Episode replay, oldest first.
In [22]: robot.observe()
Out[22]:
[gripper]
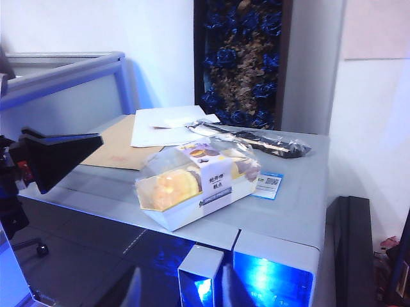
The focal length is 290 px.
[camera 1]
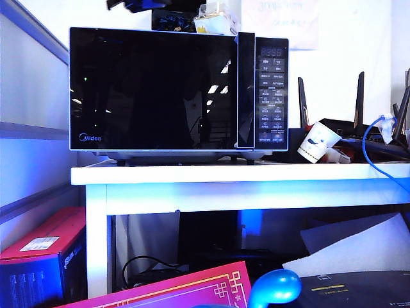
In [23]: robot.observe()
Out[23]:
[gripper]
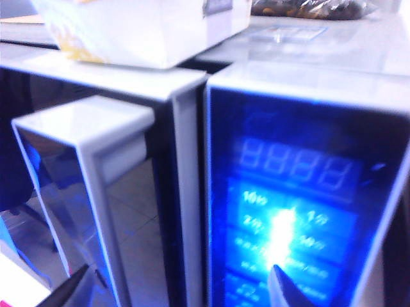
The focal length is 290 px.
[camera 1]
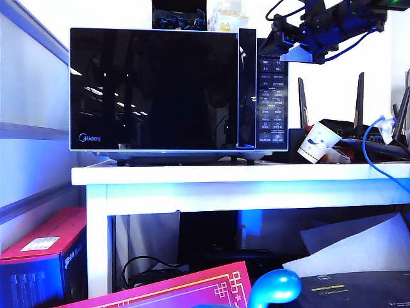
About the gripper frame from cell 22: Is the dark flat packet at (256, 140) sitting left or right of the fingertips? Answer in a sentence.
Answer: The dark flat packet at (256, 140) is positioned to the gripper's right.
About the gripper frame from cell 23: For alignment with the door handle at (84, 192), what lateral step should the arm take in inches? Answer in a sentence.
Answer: Centering the tool tip on the door handle at (84, 192) calls for a sideways translation of 1.3 inches left.
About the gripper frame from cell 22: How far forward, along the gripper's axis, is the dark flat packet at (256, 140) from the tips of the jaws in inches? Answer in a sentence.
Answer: The fingertips would draw level with the dark flat packet at (256, 140) after a forward move of 14.4 inches.
